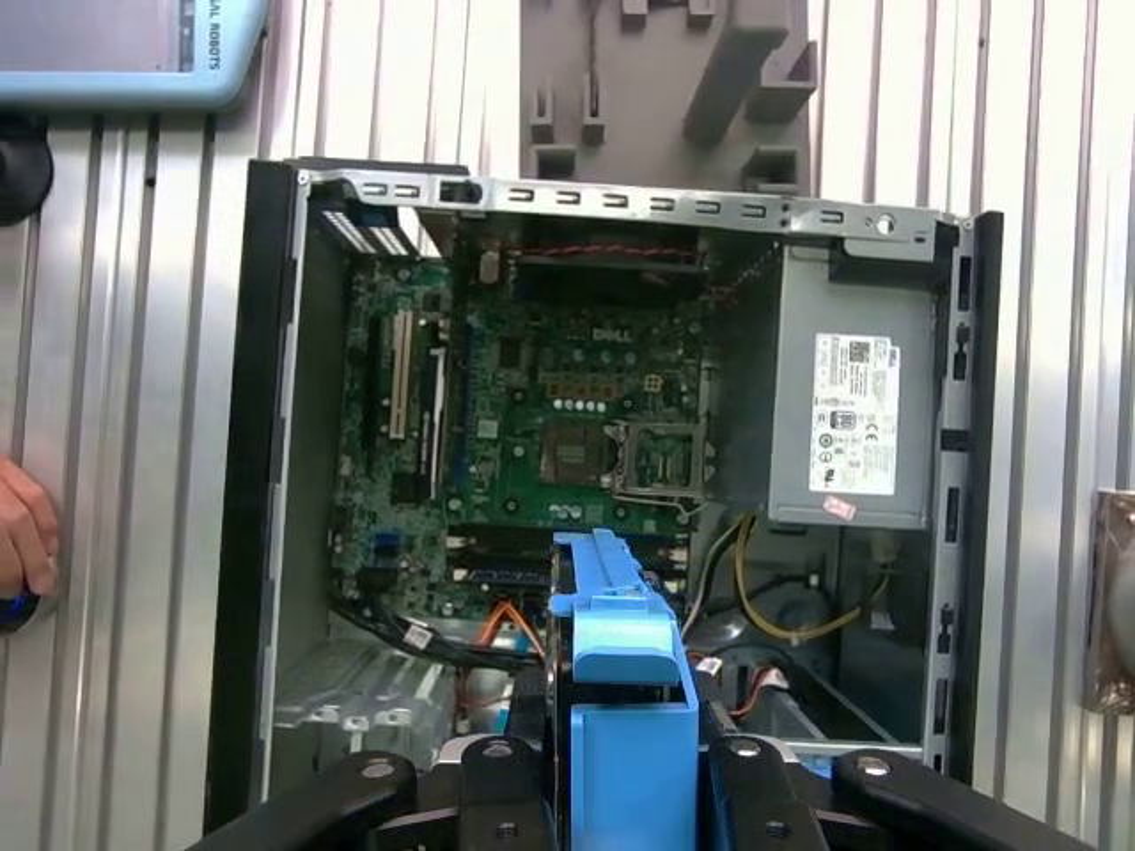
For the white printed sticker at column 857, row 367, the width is 4 centimeters.
